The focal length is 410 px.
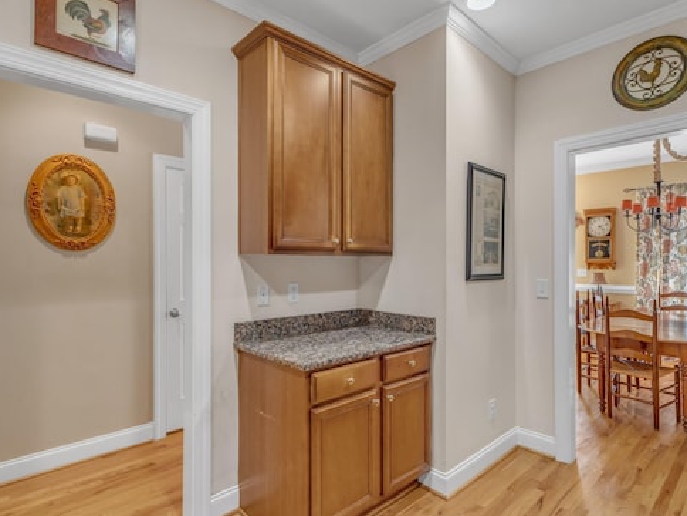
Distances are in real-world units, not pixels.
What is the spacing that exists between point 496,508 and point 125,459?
2.41 m

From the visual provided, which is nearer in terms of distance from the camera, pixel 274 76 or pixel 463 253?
pixel 274 76

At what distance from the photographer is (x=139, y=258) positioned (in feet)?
10.3

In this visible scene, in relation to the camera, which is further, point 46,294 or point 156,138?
point 156,138

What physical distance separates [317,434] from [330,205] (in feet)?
3.95

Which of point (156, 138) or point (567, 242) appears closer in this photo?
point (567, 242)

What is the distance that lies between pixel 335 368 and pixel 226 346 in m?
0.67

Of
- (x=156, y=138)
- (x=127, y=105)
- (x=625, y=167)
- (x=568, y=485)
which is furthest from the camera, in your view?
(x=625, y=167)

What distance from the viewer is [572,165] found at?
279cm

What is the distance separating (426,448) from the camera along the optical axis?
2405 mm

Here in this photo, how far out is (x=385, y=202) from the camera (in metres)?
2.66

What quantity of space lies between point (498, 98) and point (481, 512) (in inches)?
103

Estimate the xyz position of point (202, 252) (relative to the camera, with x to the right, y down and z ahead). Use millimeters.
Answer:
(-721, -26, 2137)

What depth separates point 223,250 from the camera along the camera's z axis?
87.9 inches

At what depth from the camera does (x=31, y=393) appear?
2635 mm

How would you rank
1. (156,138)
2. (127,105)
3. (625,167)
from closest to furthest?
(127,105) → (156,138) → (625,167)

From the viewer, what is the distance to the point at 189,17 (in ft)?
7.11

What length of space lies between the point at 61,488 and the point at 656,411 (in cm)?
423

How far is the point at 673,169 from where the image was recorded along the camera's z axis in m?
5.36

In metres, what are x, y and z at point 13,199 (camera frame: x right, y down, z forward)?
(-2.04, -0.36, 2.63)

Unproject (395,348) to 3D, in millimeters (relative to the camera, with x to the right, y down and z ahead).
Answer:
(280, 490, 2188)

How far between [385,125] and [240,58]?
36.9 inches

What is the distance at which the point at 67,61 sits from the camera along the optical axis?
1.80 meters
